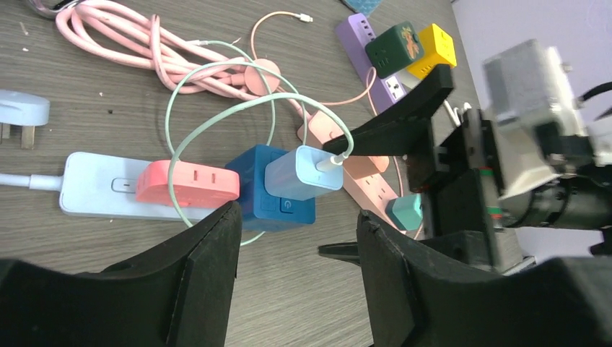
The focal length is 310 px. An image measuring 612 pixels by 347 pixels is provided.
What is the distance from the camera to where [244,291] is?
29.7 centimetres

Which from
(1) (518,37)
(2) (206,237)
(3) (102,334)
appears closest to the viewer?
(3) (102,334)

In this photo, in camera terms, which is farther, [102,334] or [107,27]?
[107,27]

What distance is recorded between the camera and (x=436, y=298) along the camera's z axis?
61 mm

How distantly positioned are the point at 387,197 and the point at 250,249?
0.20 metres

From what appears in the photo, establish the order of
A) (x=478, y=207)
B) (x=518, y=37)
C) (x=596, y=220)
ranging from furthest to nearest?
(x=518, y=37) → (x=596, y=220) → (x=478, y=207)

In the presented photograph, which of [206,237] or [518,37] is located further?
[518,37]

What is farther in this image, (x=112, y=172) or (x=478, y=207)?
(x=112, y=172)

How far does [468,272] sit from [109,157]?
245 mm

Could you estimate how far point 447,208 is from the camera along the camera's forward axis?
0.21 metres

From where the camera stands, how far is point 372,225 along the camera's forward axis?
115 millimetres

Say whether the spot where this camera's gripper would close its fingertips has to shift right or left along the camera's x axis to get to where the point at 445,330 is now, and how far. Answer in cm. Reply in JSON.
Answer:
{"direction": "right", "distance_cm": 3.0}

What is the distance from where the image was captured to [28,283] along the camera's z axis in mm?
37

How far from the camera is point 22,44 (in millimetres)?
236

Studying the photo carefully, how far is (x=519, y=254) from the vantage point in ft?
2.34

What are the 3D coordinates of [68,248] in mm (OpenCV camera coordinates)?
(-172, 54, 224)

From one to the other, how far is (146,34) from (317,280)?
11.53 inches

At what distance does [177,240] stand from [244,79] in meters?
0.25

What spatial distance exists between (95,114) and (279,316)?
24.9 cm

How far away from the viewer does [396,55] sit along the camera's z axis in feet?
1.43

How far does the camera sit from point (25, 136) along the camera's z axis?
0.717 feet

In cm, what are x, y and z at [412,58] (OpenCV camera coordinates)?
(14.7, -16.1, 43.0)

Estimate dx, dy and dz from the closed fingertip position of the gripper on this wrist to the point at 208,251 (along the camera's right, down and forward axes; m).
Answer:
(-0.026, 0.005, -0.055)

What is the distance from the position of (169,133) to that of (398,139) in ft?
0.68

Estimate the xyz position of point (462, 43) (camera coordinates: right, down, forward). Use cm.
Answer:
(43.9, -36.5, 86.4)

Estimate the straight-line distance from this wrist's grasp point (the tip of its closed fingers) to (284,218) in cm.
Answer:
9.3

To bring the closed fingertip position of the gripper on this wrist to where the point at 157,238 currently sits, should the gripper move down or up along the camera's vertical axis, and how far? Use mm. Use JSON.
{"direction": "down", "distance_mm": 35}
